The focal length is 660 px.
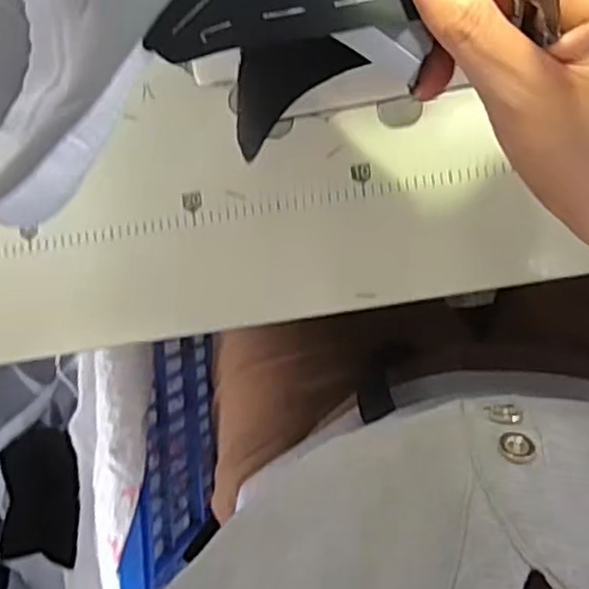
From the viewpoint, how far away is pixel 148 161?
0.404 meters

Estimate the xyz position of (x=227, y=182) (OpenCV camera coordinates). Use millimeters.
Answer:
(-37, -67, 387)

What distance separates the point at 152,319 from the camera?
1.337ft

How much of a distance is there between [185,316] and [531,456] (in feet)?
0.753

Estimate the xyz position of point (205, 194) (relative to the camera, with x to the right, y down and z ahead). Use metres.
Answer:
(-0.049, -0.061, 0.393)

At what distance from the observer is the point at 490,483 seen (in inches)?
8.41

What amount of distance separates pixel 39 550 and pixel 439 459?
73.1 cm

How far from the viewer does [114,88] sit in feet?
0.740

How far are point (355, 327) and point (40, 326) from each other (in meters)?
0.206

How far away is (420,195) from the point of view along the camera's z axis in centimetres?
36.2

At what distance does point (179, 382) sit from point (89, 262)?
32.9 centimetres

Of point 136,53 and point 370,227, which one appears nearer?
point 136,53

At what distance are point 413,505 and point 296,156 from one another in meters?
0.214

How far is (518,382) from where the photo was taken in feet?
1.398

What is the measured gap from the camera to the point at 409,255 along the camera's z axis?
1.201 feet

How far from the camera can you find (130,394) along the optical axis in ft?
1.912

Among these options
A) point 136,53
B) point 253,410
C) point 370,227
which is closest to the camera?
point 136,53

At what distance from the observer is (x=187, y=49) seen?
0.229 metres

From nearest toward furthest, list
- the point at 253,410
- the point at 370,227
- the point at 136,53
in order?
the point at 136,53, the point at 370,227, the point at 253,410

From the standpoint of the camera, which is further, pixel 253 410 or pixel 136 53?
pixel 253 410

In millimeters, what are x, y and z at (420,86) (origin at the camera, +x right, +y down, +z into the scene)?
(44, -74, 220)

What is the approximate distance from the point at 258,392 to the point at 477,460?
0.335 meters

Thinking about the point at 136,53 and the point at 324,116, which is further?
the point at 324,116
